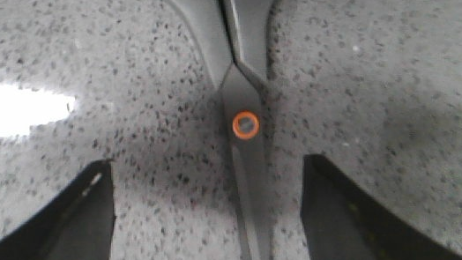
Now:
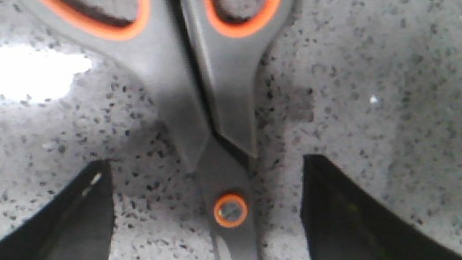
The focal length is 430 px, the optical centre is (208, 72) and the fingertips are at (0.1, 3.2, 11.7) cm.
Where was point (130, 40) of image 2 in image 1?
out of view
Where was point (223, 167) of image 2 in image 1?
[241, 88]
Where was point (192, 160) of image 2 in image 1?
[217, 81]
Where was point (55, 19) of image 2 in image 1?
out of view
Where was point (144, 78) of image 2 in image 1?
[184, 12]
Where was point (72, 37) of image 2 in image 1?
out of view
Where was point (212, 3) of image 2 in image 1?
out of view
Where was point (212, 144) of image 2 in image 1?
[232, 69]
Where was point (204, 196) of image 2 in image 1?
[226, 112]
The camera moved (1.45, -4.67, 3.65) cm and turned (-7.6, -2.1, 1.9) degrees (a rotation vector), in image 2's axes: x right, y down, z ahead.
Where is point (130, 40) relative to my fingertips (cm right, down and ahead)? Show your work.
In image 1: out of view, so can't triangulate
Estimated depth ≈ 12.2 cm
Right of the camera = (x − centre x) × depth / focal length = (130 − 208) × 12.2 / 430 = -2.2 cm
Down from the camera = (y − centre y) × depth / focal length = (40 − 72) × 12.2 / 430 = -0.9 cm
From the fingertips = (right, down, depth) − fingertips = (-2.2, -0.9, 12.2) − (0.1, 3.2, 11.7) = (-2.3, -4.1, 0.5) cm
Would closing now pinch that exact spot? no
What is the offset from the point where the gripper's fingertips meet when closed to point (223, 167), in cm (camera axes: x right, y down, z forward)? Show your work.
In image 1: (241, 88)
Lens distortion: small
Corrected for the turn = (241, 88) rotated by (7.6, 2.1, -1.9) degrees = (257, 29)
Parallax in y = 29 − 167 = -138 px
Pixels from centre = 29 − 72 = -43 px
Depth = (focal length × move down − pixels from centre × move ahead) / parallax = (430 × (-4.67) − (-43) × 3.65) / (-138) = (-2008.1 − (-156.95)) / (-138) = -1851.15 / (-138) = 13.4 cm
Right of the camera = (x − centre x) × depth / focal length = (223 − 208) × 13.4 / 430 = 0.5 cm
Down from the camera = (y − centre y) × depth / focal length = (167 − 72) × 13.4 / 430 = 3.0 cm
From the fingertips = (right, down, depth) − fingertips = (0.5, 3.0, 13.4) − (0.1, 3.2, 11.7) = (0.4, -0.2, 1.7) cm
Would closing now pinch that exact spot? no
